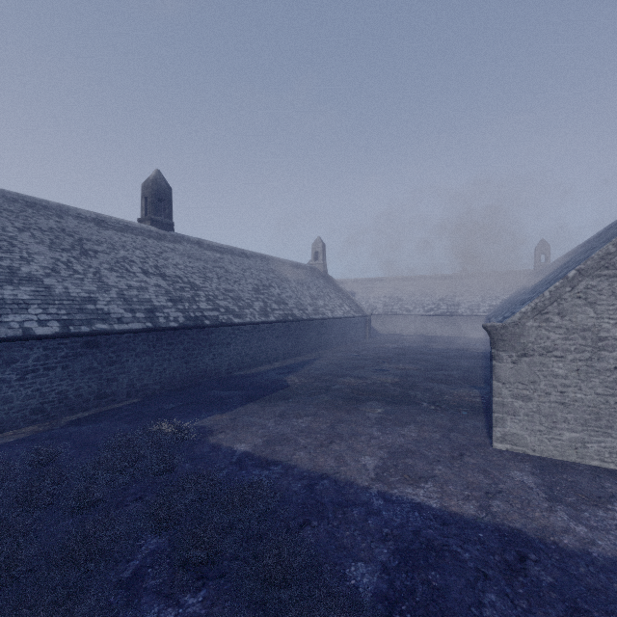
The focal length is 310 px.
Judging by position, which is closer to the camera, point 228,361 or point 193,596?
point 193,596

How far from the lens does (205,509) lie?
5480 millimetres

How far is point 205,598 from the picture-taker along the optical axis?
13.0 ft

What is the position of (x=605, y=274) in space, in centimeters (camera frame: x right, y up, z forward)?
(694, 80, 720)

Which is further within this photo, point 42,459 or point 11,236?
point 11,236

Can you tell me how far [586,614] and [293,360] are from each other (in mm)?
19044

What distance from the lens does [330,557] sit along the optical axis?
14.3ft

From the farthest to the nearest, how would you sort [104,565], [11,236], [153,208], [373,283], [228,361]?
[373,283] → [153,208] → [228,361] → [11,236] → [104,565]

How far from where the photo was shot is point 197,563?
445 cm

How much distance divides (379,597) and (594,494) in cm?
530

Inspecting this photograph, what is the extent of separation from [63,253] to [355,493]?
14.9 meters

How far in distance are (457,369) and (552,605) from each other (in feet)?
52.7

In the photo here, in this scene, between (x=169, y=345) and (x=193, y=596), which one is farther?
(x=169, y=345)

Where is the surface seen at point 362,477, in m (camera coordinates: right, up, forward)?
(1.18, -3.72, 6.79)

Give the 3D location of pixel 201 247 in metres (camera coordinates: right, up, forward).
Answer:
(-8.12, 4.62, 23.30)

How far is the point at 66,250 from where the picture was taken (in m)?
13.6

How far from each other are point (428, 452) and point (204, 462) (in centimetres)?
563

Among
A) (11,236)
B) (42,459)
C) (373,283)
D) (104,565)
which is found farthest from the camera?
(373,283)

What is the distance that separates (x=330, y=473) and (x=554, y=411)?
5770 mm

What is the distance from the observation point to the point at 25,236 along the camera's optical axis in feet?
41.7

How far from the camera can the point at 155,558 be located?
15.1 ft

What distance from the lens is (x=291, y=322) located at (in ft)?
75.9

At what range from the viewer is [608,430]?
7188mm
